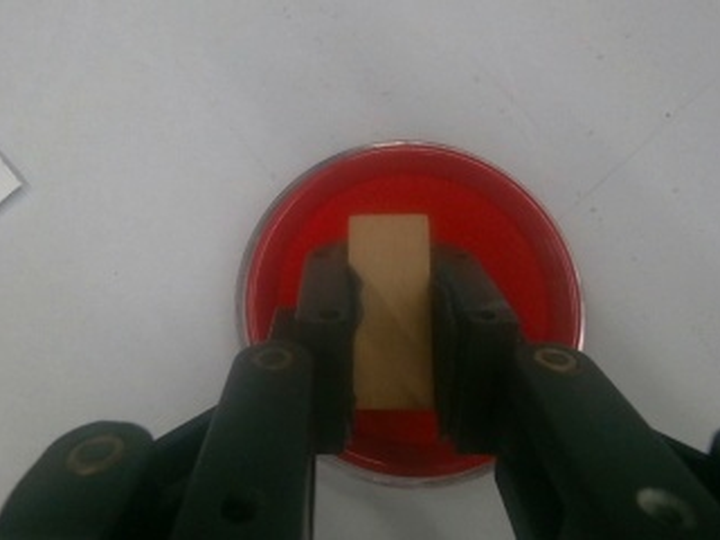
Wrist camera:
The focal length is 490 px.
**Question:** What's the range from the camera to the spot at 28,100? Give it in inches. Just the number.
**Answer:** 5.2

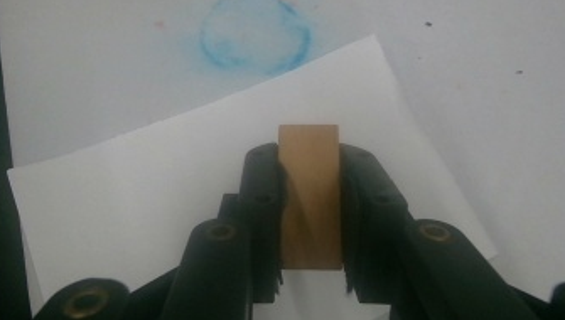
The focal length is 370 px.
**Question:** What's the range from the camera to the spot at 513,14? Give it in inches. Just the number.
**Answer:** 6.9

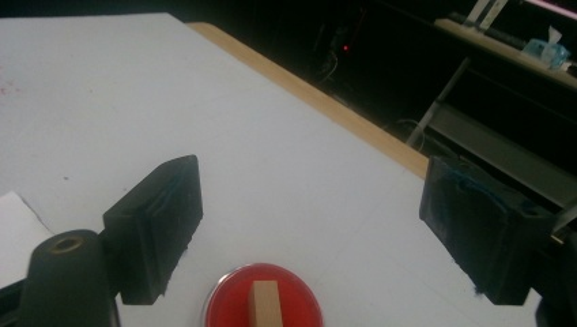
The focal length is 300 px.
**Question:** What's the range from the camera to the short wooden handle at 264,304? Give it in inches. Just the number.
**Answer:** 6.6

